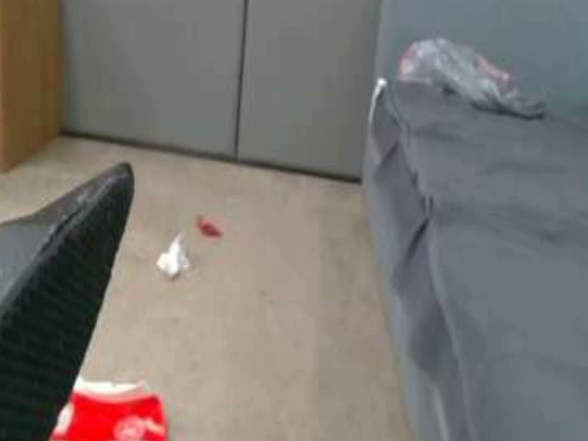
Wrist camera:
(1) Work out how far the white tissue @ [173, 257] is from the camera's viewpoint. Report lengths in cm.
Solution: ~111 centimetres
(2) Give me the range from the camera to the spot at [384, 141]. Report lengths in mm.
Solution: ~961 millimetres
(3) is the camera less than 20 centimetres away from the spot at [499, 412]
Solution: Nope
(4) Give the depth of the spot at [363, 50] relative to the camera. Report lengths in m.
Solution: ~1.52 metres
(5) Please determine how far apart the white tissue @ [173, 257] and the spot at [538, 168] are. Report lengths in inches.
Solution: ~28 inches
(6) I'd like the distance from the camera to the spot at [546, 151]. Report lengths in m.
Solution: ~0.88 metres
